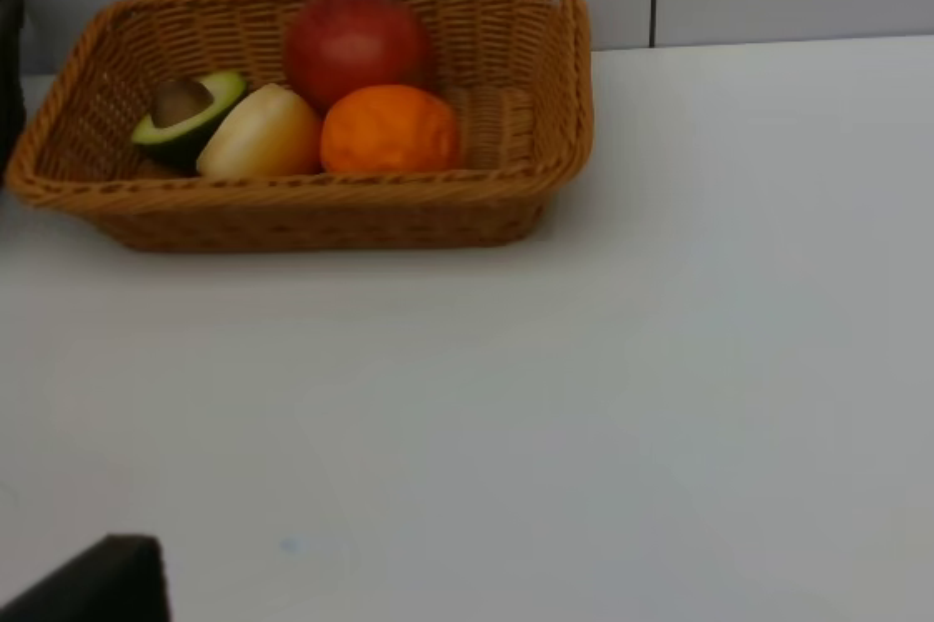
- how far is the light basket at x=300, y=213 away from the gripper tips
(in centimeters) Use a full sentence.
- The distance separating the light basket at x=300, y=213 from the fingertips is 40.1 centimeters.
